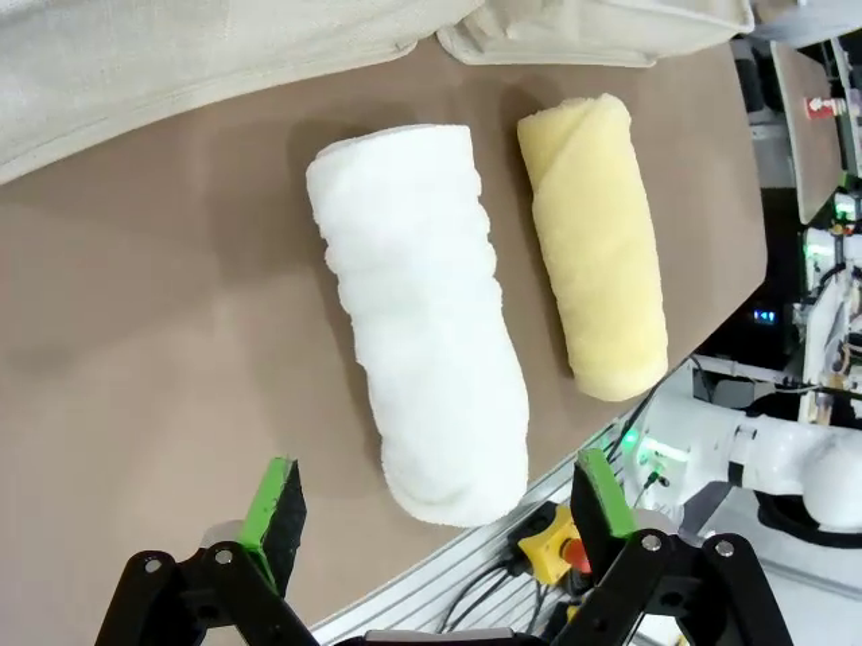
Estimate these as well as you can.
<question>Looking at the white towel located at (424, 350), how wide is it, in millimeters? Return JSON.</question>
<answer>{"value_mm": 75}</answer>
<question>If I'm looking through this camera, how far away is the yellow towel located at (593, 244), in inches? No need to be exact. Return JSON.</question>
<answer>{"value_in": 12}</answer>
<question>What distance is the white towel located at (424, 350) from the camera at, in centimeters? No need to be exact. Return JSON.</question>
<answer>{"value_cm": 23}</answer>
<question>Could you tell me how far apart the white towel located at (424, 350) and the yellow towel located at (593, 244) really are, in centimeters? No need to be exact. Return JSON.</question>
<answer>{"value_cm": 15}</answer>
